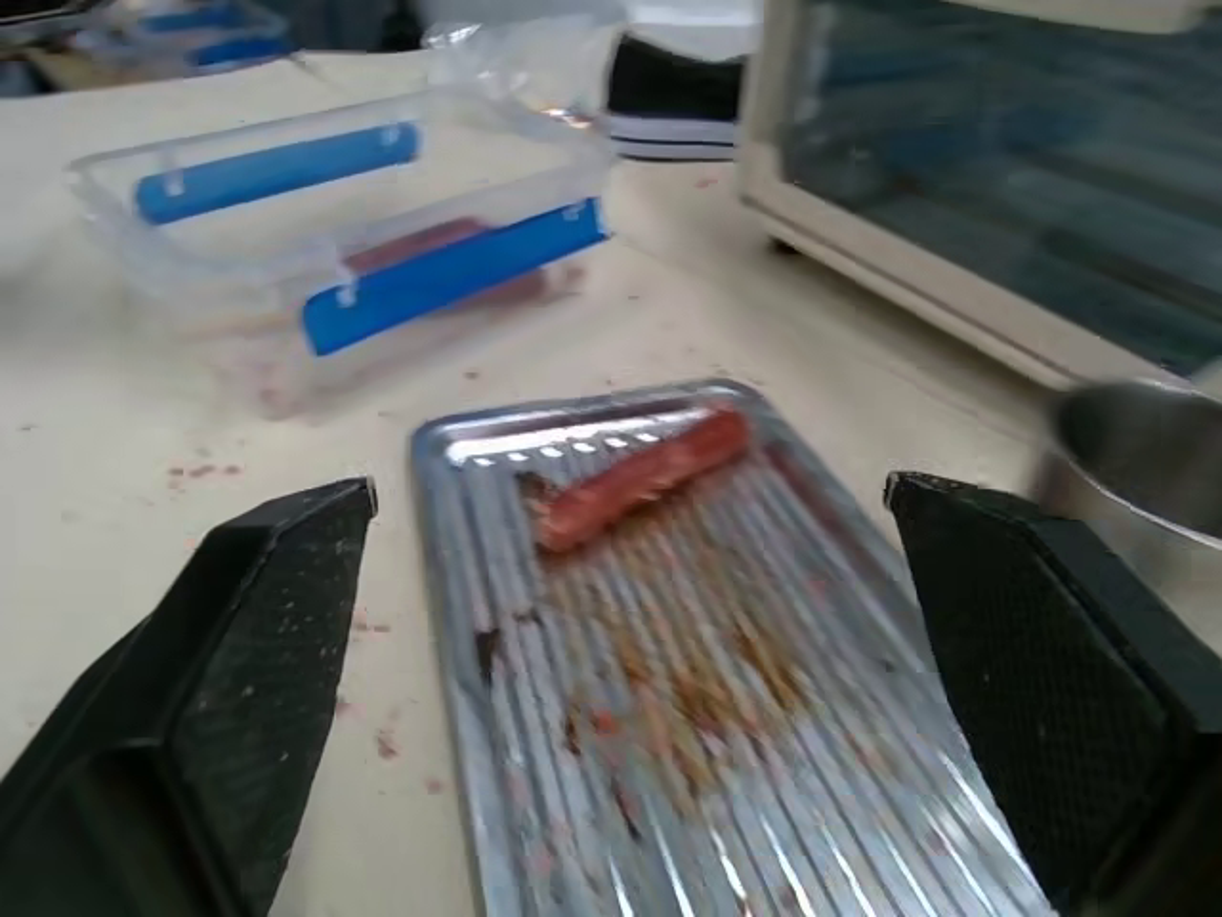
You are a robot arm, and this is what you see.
Does the sausage stretch wider than 0.03 meters? Return a boolean.
Answer: false
i need the depth for the sausage
Answer: about 0.250 meters
